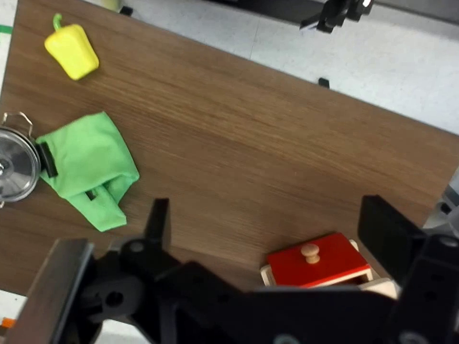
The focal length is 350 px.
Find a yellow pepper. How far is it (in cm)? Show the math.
Location: (73, 51)
Endpoints: (55, 59), (85, 33)
Apparent span = √((85 - 55)² + (59 - 33)²) = 40 px
Physical span ≈ 5.0 cm
Distance from the camera = focal length · physical span / apparent span = 350 · 5.0 / 40 = 43.8 cm
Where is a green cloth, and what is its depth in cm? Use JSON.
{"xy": [93, 157], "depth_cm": 47.6}
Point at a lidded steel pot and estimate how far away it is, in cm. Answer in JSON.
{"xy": [0, 165], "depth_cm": 46.7}
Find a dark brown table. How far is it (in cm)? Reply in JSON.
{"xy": [245, 143], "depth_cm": 48.5}
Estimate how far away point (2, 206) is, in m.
0.503
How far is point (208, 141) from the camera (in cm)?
48.3
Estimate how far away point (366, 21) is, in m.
1.096
